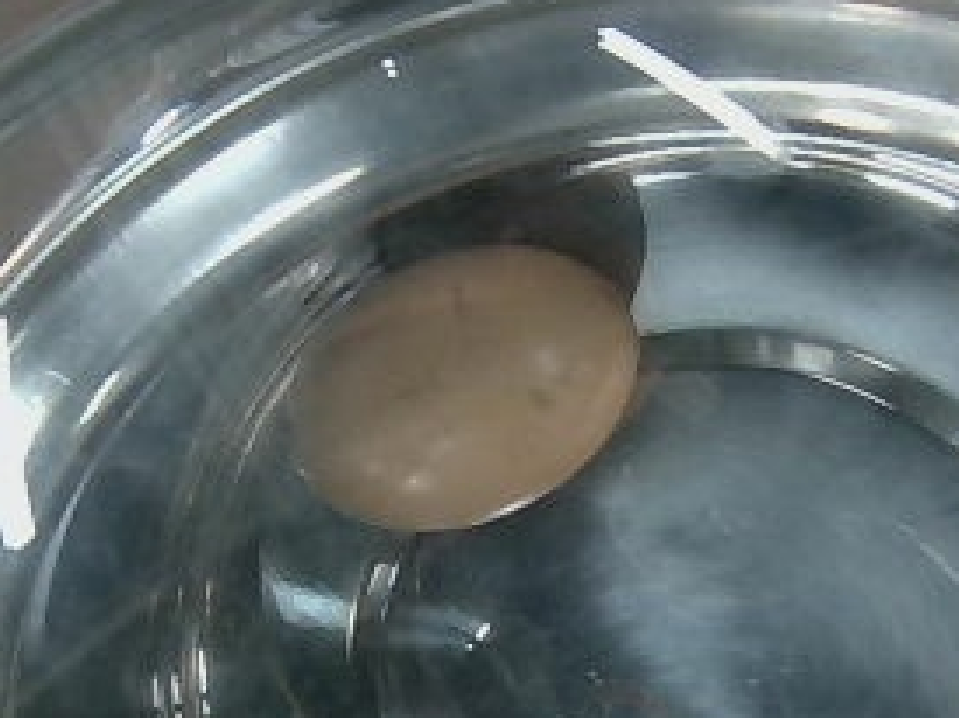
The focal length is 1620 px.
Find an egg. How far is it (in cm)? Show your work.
Location: (474, 376)
Edge pixels: (295, 444), (633, 331)
Size in pixels = sqrt((633 - 295)^2 + (444 - 331)^2) = 356 px
Actual size: about 5.6 cm
Depth = focal length * actual size / size in pixels = 1620 * 5.6 / 356 = 25.5 cm
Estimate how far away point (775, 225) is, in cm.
24.2
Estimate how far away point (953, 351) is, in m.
0.25
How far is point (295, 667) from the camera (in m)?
0.28
